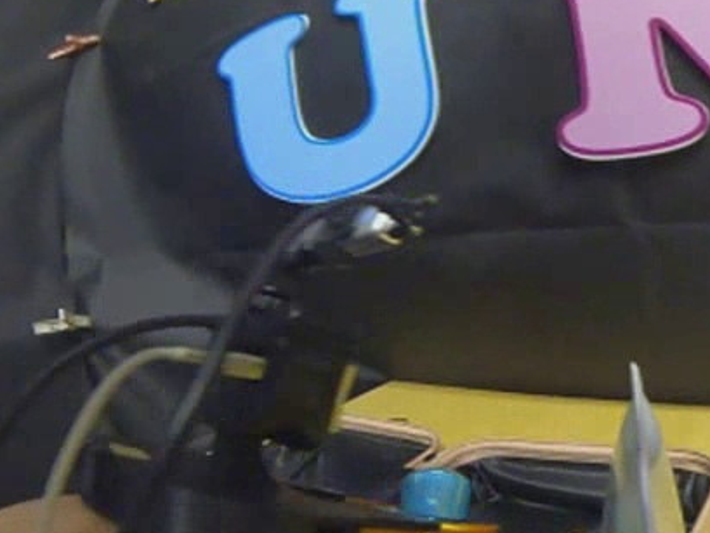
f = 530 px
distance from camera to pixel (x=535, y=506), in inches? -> Roughly 13.3 in.
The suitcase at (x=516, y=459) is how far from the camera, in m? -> Roughly 0.368 m.
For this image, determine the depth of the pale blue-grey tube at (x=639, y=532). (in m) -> Roughly 0.081 m.
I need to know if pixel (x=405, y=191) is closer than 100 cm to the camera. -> Yes.
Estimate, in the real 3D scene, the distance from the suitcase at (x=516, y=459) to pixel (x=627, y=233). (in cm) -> Roughly 22.7 cm.
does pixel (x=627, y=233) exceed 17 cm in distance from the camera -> Yes.
